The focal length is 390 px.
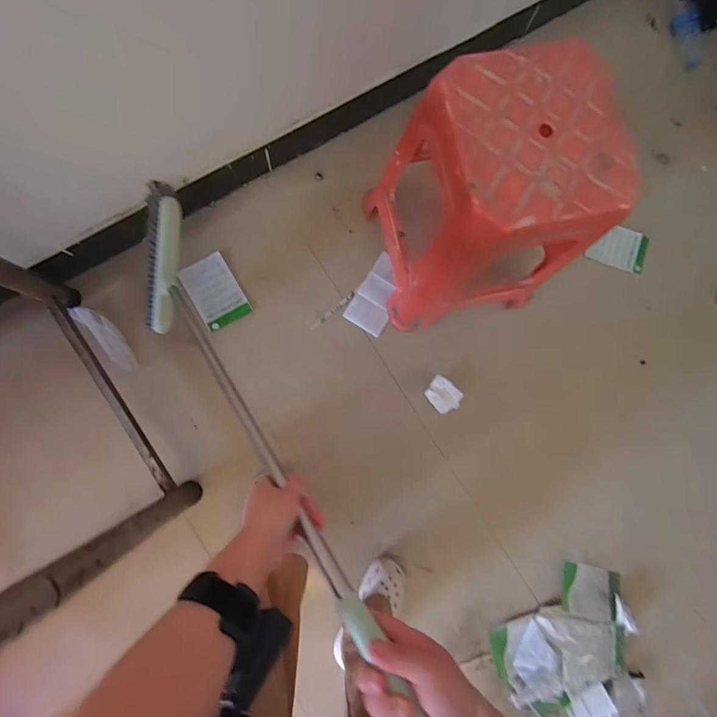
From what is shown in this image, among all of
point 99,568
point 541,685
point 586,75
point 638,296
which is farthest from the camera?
point 638,296

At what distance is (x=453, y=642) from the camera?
90.9 centimetres

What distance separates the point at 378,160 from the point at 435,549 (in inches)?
38.65

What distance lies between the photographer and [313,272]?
1.00 m

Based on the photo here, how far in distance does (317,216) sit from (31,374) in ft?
2.48

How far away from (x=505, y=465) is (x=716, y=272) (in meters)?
0.80

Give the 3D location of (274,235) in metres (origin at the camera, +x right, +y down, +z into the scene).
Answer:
(-0.220, -0.324, 1.022)

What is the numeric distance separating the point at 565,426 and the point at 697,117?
3.362ft

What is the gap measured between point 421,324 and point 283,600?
0.67 m

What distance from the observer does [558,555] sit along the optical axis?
0.96 meters

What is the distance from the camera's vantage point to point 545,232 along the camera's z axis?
61.7 cm

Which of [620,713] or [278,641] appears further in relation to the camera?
[620,713]

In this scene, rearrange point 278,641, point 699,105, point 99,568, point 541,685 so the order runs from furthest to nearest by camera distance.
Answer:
point 699,105, point 541,685, point 99,568, point 278,641

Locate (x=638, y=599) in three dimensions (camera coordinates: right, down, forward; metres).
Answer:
(0.676, 0.582, 0.939)

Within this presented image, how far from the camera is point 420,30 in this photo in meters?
1.23

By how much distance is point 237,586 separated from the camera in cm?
31.4

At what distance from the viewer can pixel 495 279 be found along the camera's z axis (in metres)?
0.78

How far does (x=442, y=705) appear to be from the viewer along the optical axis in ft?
0.94

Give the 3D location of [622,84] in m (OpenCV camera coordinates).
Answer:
(0.913, -0.949, 1.348)

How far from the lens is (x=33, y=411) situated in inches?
33.96

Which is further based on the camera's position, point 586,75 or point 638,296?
point 638,296

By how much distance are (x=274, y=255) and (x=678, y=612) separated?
131.7cm

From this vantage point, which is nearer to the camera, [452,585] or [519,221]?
[519,221]
